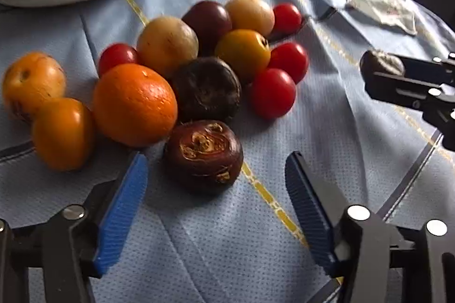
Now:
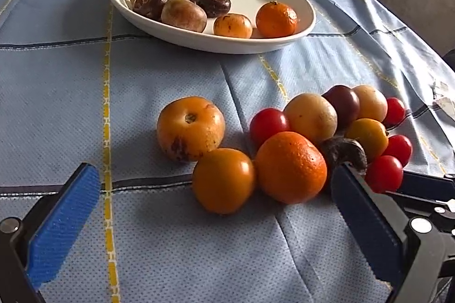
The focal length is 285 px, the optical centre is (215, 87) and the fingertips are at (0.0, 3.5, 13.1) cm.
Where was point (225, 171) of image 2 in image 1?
[50, 124]
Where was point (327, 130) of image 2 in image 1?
[182, 53]
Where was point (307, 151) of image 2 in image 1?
[137, 82]
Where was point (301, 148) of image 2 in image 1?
[128, 80]
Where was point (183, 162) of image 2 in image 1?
[30, 123]
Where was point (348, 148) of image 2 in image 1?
[207, 68]
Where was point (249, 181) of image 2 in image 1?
[81, 129]
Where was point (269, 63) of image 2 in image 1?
out of view
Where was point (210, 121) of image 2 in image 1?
[42, 73]
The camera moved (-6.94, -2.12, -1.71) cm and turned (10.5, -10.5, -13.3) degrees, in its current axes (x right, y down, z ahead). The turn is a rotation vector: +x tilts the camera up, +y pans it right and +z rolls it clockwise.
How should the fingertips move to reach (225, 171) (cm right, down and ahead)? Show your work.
Same point in image 1: (50, 124)
Lens distortion: too large to triangulate
Estimated depth ~ 15.2 cm
Right of the camera = (x - centre x) * depth / focal length = (225 - 215) * 15.2 / 285 = 0.5 cm
Down from the camera = (y - centre y) * depth / focal length = (171 - 87) * 15.2 / 285 = 4.5 cm
From the fingertips = (right, down, depth) - fingertips = (0.5, 4.5, 15.2) - (0.0, 3.5, 13.1) = (0.5, 1.0, 2.1) cm
Would the fingertips close on that exact spot? no
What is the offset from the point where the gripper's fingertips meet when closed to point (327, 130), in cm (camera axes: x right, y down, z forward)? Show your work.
Same point in image 1: (182, 53)
Lens distortion: too large to triangulate
Estimated depth ~ 19.7 cm
Right of the camera ~ 8.3 cm
Down from the camera ~ 3.2 cm
From the fingertips = (right, down, depth) - fingertips = (8.3, 3.2, 19.7) - (0.0, 3.5, 13.1) = (8.3, -0.3, 6.6) cm
Would the fingertips close on that exact spot? no
